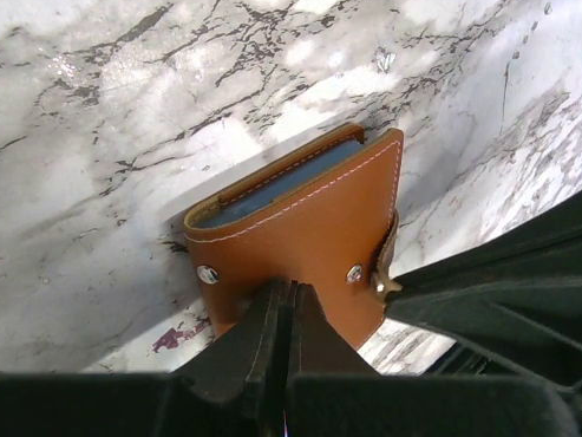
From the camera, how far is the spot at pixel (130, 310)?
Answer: 0.131 meters
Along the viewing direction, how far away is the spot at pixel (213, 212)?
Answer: 0.131 meters
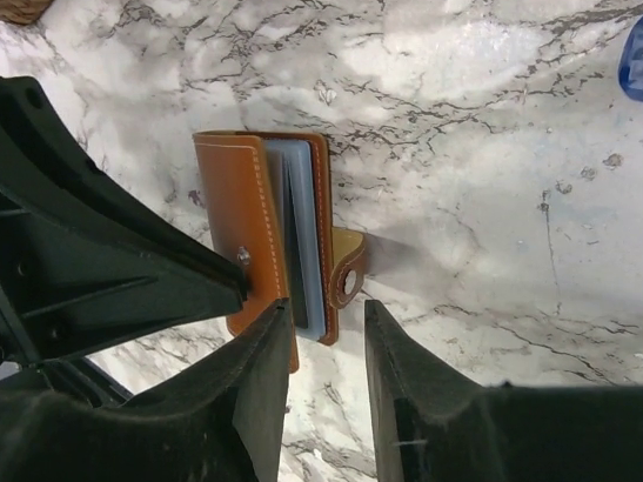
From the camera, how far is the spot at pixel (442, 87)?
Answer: 0.162 meters
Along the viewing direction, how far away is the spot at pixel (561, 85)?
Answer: 0.138 meters
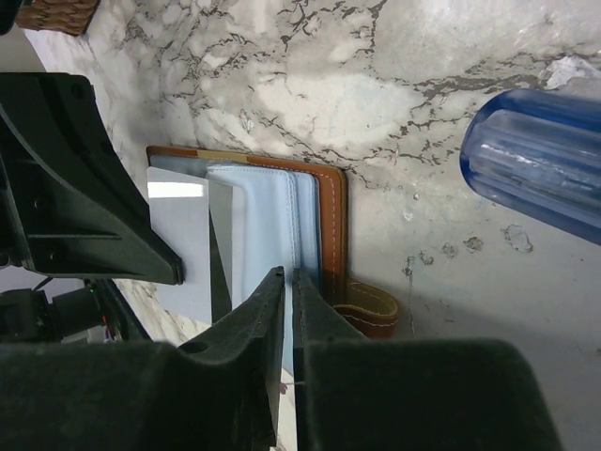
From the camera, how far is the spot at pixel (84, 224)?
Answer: 0.191 meters
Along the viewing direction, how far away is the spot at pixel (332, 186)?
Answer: 0.130 meters
